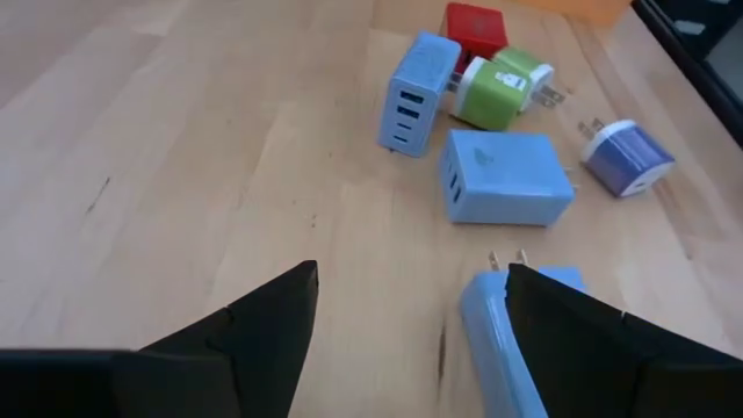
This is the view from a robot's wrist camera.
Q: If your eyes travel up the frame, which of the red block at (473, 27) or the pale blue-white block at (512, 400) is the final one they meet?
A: the red block
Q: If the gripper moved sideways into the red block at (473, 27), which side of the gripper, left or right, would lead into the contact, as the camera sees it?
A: right
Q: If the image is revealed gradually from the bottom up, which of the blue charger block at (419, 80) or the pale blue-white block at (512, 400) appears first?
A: the pale blue-white block
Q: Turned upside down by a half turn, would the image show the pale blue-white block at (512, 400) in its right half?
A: no
